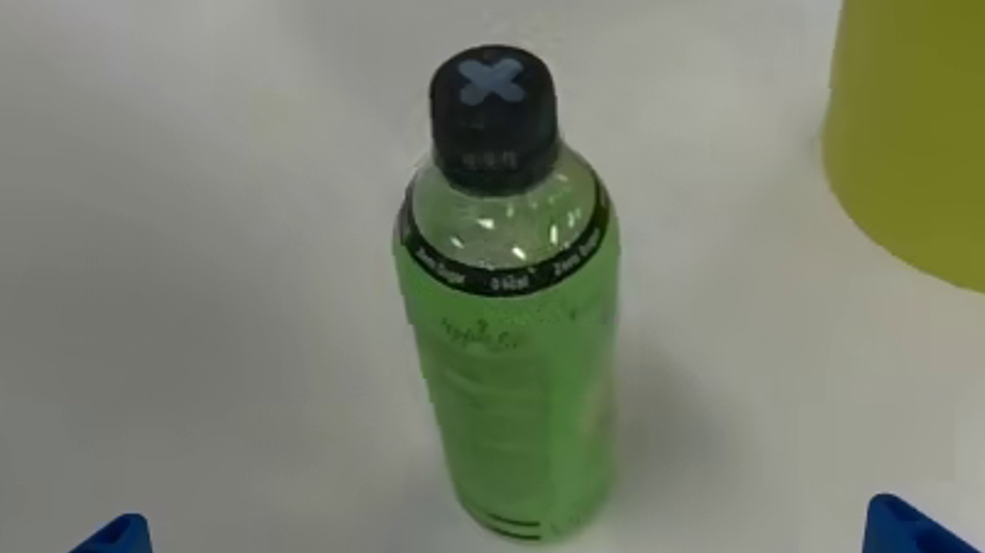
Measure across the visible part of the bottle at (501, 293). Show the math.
Physical size ≈ 5.7 cm
Edge pixels: (404, 293), (615, 293)
Size in pixels = 615 − 404 = 211 px
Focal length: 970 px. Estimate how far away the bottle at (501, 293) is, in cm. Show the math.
Distance = focal length × physical size ÷ size in pixels = 970 × 5.7 ÷ 211 = 26.2 cm
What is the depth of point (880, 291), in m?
0.431
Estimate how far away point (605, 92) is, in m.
0.522
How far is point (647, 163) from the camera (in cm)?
48.7
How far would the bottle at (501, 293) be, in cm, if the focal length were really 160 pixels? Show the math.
Distance = focal length × physical size ÷ size in pixels = 160 × 5.7 ÷ 211 = 4.3 cm
